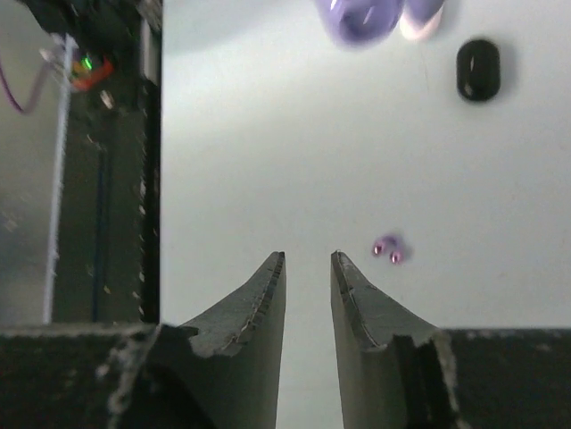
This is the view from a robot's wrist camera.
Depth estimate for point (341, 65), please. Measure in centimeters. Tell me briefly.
The camera is separated from point (341, 65) by 42.3 centimeters.
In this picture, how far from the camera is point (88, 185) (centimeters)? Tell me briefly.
Point (88, 185) lies at roughly 48.3 centimeters from the camera.
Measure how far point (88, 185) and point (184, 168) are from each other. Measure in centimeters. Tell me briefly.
Point (184, 168) lies at a distance from point (88, 185) of about 12.8 centimeters.
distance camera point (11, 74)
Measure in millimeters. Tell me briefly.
Point (11, 74) lies at roughly 575 millimeters from the camera.
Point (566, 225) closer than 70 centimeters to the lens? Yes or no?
yes
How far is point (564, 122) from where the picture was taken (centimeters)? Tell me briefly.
Looking through the camera, point (564, 122) is about 34.1 centimeters away.
